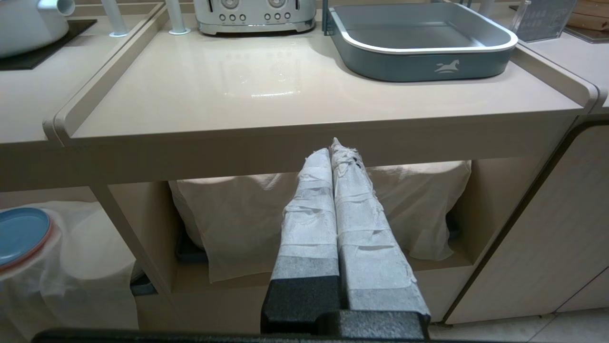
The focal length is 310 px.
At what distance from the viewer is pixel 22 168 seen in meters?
0.46

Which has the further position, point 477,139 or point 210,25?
point 210,25

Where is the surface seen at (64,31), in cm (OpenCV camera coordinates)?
(-57.8, -34.5, 73.2)

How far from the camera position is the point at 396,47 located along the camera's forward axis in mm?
678

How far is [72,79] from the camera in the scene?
1.892 feet

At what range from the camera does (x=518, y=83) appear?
0.55m

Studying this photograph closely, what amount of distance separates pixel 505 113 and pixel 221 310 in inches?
31.96

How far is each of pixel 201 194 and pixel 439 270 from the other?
64.2 centimetres

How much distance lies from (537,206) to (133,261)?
939mm

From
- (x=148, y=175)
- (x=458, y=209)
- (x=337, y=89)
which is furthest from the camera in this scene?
(x=458, y=209)

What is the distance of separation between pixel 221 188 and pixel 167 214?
0.20 metres

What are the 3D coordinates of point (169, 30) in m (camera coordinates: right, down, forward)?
(-0.356, -0.379, 0.803)

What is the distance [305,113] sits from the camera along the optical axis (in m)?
0.48

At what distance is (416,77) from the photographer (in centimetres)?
55.5

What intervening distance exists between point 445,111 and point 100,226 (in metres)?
0.89

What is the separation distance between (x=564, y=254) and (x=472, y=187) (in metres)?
0.35

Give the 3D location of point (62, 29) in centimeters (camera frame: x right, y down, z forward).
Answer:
(-57.7, -34.6, 72.2)

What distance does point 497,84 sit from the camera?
550 millimetres

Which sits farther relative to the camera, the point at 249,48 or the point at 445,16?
the point at 445,16

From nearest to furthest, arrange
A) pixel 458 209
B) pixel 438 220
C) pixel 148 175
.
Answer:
pixel 148 175 → pixel 438 220 → pixel 458 209

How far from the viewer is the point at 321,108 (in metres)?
0.49

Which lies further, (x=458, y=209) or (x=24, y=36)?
(x=458, y=209)

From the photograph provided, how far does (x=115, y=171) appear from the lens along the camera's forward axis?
0.48 metres
